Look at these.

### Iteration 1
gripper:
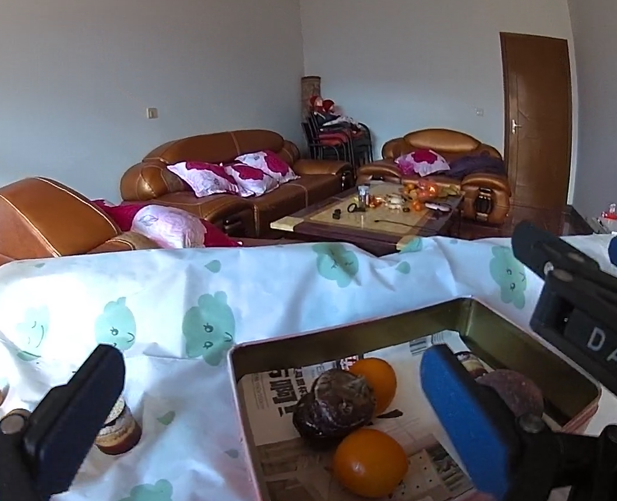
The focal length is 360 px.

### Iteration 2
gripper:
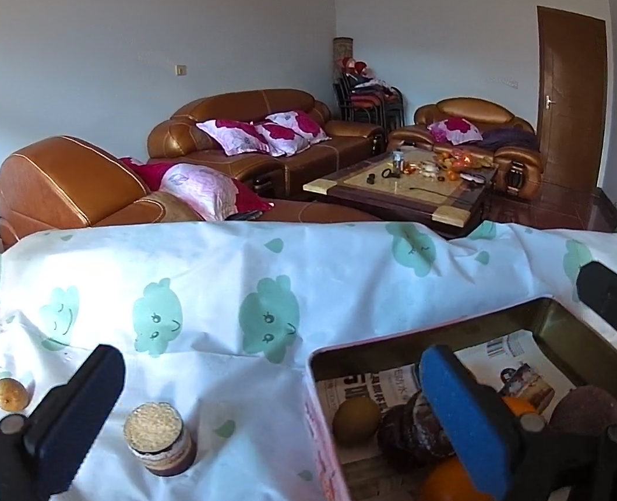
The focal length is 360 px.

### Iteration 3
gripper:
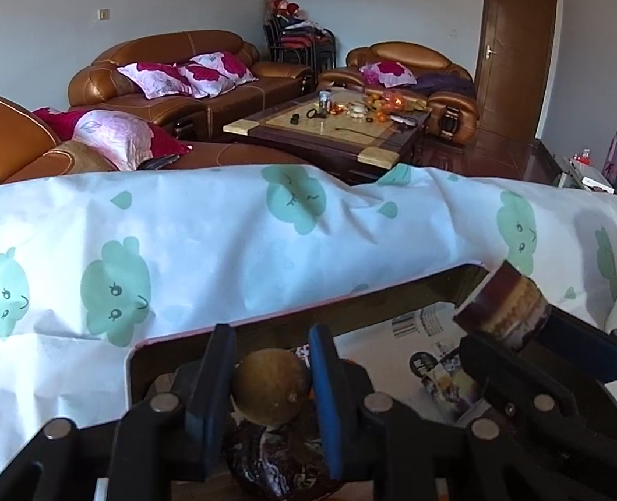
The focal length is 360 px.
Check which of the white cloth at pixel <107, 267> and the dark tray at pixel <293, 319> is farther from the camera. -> The white cloth.
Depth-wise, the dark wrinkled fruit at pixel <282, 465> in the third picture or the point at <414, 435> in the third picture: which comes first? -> The point at <414, 435> in the third picture.
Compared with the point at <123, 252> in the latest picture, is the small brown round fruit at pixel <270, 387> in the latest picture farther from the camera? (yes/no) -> No.
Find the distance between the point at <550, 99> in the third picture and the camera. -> ~319.1 cm.
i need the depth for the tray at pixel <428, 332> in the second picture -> ~20.6 cm.
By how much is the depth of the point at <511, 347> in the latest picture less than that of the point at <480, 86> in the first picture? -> 342.0 cm.
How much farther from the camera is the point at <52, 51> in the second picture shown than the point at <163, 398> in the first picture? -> 132.6 cm.
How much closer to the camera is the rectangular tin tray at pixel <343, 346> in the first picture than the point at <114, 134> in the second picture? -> 187.7 cm.
